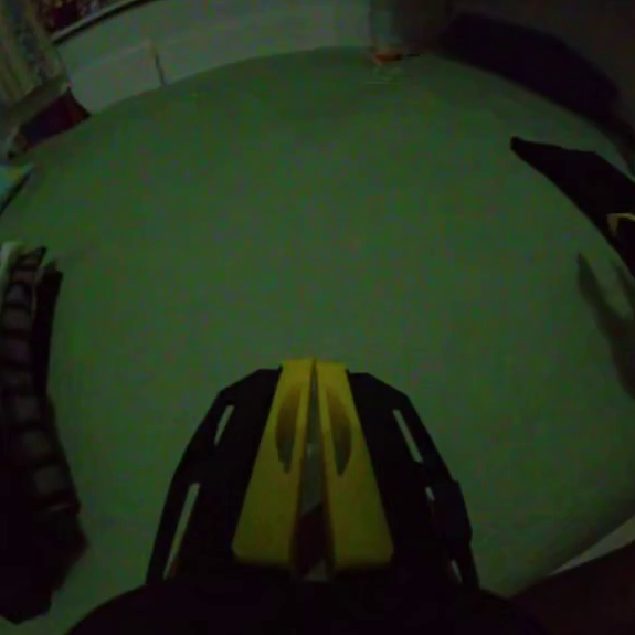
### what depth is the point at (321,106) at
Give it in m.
~0.680 m.

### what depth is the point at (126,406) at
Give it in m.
~0.293 m.

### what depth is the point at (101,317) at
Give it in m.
~0.363 m.

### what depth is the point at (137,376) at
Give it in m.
~0.312 m.

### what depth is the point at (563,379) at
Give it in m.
~0.268 m.

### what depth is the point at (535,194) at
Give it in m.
~0.441 m.

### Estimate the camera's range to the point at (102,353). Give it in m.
~0.332 m.

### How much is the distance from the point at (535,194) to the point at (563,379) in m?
~0.343 m.

